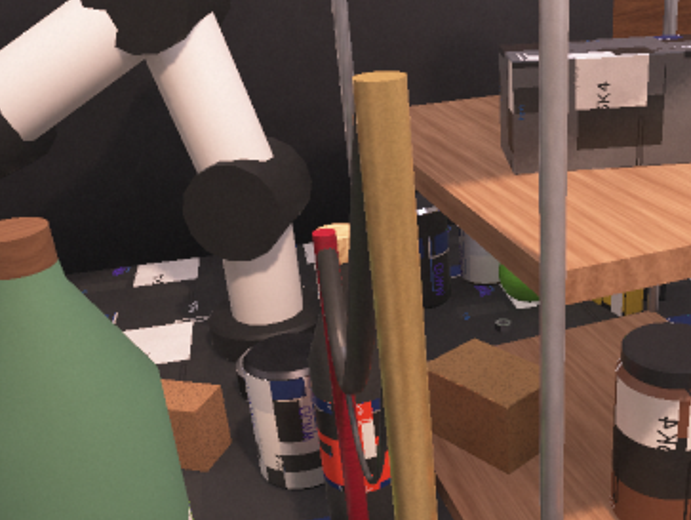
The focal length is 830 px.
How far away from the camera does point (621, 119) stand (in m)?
0.491

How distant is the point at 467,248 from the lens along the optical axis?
98.8 cm

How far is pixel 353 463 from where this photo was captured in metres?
0.528

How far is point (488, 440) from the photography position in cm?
63.5

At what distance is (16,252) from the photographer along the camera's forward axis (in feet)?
1.142

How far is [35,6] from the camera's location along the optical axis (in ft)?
3.423

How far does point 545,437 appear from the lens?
15.61 inches
